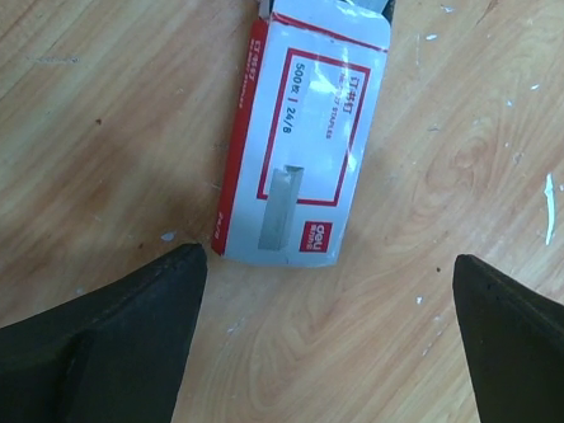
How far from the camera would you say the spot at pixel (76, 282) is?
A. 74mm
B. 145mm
B
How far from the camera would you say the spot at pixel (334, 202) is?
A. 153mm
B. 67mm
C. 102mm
A
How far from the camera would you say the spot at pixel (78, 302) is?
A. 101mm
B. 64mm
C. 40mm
A
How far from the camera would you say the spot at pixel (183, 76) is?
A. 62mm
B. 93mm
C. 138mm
C
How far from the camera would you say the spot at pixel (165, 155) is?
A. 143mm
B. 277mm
A
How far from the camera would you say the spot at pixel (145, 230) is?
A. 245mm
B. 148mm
B
